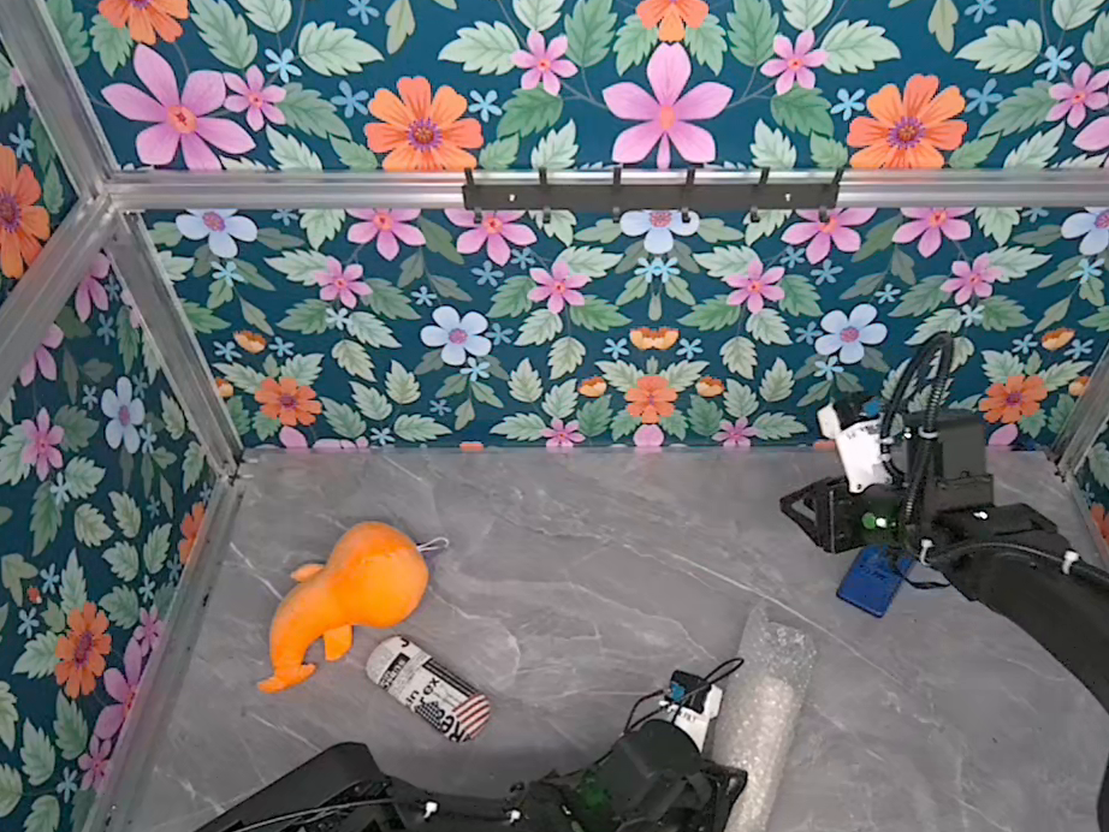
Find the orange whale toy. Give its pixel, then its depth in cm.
(378, 578), 101.2 cm
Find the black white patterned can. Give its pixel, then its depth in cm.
(415, 679), 96.7 cm
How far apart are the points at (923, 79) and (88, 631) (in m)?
1.046
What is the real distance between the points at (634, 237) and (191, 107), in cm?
47.7
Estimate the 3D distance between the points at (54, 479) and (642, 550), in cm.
65.8
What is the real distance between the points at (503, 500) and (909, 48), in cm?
68.5
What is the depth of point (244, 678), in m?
1.009
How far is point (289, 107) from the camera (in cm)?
89.4
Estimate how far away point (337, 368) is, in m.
1.152
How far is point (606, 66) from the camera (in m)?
0.862
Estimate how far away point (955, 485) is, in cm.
72.7
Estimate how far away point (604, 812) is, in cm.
68.9
